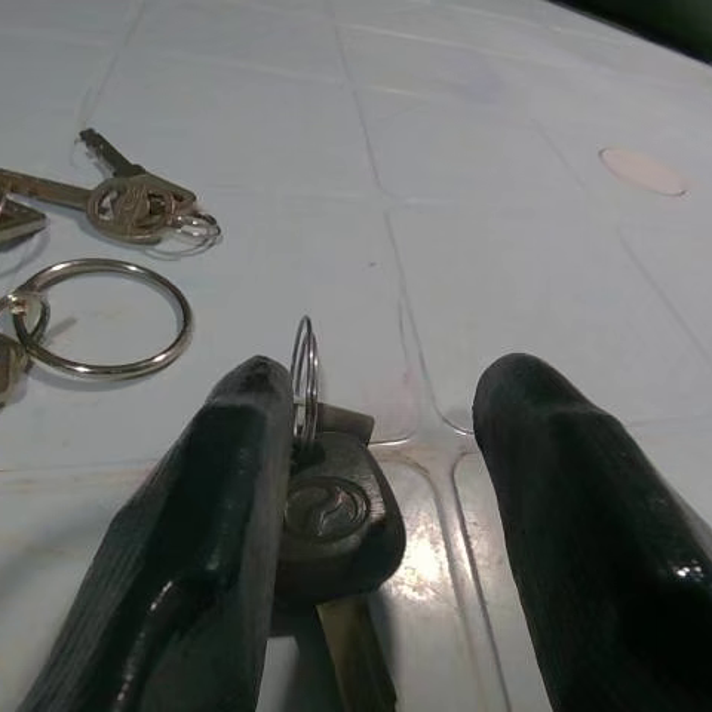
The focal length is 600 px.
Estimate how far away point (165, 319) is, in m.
0.15
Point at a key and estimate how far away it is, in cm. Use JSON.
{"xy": [343, 525], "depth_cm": 10.7}
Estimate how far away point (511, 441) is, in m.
0.09
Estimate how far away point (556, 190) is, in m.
0.27
